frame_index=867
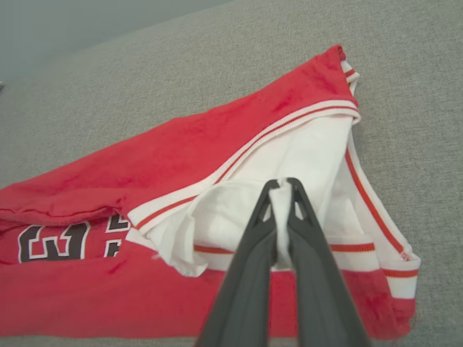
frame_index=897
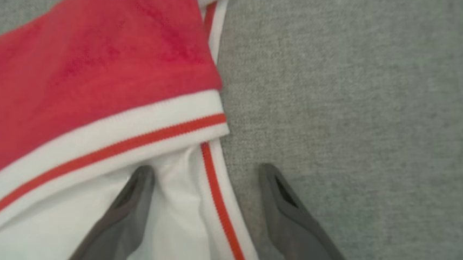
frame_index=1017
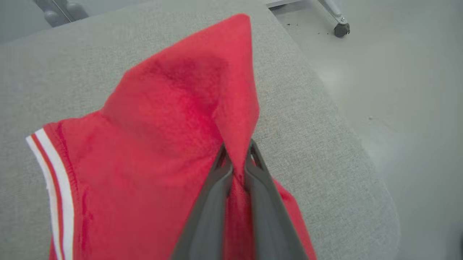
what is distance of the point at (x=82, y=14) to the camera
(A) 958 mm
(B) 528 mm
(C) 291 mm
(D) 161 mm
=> (B) 528 mm
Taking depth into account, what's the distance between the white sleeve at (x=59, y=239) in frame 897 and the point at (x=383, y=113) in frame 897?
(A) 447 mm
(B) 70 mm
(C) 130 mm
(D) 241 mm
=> (C) 130 mm
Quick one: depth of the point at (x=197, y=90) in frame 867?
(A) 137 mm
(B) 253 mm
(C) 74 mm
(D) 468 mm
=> (B) 253 mm
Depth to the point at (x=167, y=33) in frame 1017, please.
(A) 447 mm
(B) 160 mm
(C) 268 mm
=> (C) 268 mm
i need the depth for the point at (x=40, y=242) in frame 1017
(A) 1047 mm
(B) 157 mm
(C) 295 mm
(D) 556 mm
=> (B) 157 mm
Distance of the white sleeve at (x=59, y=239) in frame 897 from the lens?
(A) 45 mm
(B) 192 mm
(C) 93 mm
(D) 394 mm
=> (C) 93 mm
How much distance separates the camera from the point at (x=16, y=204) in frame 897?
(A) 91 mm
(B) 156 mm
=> (A) 91 mm
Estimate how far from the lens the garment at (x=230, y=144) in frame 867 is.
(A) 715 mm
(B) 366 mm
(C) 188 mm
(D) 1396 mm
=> (C) 188 mm
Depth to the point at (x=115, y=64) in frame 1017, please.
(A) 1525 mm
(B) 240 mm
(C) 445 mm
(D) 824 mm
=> (B) 240 mm
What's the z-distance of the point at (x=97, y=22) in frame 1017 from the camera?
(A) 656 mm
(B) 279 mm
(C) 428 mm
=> (B) 279 mm
